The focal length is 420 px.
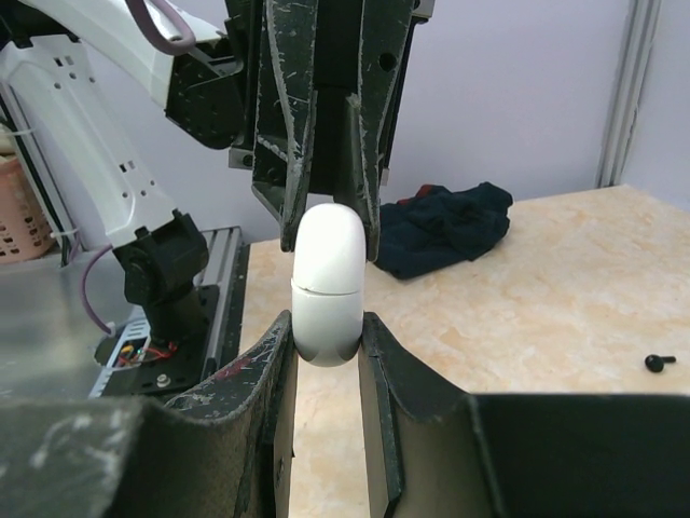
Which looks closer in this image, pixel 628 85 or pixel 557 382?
pixel 557 382

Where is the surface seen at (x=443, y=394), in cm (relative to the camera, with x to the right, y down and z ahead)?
(1.8, 2.4, 7.8)

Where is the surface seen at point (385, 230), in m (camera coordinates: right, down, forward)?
(0.061, -0.049, 0.643)

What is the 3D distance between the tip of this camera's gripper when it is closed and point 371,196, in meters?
0.05

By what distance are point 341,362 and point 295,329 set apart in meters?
0.02

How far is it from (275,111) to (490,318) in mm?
395

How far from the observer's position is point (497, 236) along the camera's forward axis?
0.61 meters

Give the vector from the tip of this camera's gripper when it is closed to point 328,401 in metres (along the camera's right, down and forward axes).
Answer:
(-0.013, 0.117, 0.265)

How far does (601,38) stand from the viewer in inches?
28.20

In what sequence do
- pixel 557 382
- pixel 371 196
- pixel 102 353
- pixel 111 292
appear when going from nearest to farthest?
pixel 371 196
pixel 557 382
pixel 102 353
pixel 111 292

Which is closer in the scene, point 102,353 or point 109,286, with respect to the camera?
point 102,353

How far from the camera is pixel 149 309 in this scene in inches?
18.64

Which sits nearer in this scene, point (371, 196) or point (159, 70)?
point (371, 196)

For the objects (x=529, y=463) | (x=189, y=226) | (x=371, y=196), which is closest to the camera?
(x=529, y=463)

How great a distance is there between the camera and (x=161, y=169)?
0.73 metres

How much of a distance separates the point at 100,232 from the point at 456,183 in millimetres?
665

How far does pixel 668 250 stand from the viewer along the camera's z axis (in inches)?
22.71

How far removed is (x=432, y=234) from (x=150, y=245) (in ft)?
1.23

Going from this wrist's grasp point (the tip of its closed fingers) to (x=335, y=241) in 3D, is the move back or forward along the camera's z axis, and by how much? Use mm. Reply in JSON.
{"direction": "back", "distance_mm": 34}

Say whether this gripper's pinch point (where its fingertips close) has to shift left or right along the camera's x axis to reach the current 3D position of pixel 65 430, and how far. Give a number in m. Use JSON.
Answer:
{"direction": "left", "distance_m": 0.018}

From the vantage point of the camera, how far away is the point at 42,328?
571 mm

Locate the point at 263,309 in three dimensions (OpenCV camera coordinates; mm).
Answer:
(-108, 62, 563)

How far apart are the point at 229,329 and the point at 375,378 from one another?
479 millimetres

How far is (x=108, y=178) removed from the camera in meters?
0.41

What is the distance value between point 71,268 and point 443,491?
827 millimetres

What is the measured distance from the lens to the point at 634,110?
0.76 m

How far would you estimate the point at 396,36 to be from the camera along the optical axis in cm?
16.4
